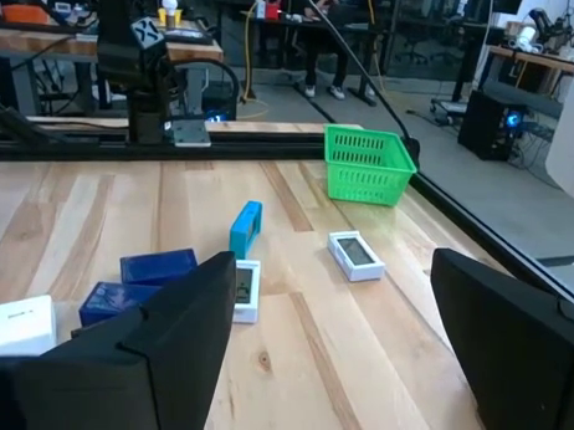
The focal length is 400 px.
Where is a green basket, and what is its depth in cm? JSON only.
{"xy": [359, 143], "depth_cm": 61.9}
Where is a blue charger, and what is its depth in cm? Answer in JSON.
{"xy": [246, 229], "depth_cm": 38.0}
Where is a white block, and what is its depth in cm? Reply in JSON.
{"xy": [11, 326], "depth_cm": 25.6}
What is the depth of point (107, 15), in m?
0.462
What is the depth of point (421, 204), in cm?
54.5
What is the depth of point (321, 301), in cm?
35.3
